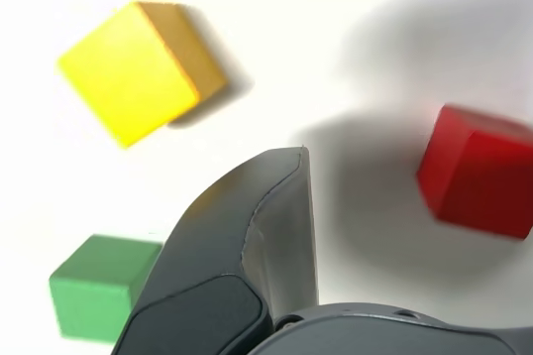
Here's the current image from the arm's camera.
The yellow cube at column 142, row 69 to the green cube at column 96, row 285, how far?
Taking depth into account, the yellow cube at column 142, row 69 and the green cube at column 96, row 285 are 10.8 cm apart.
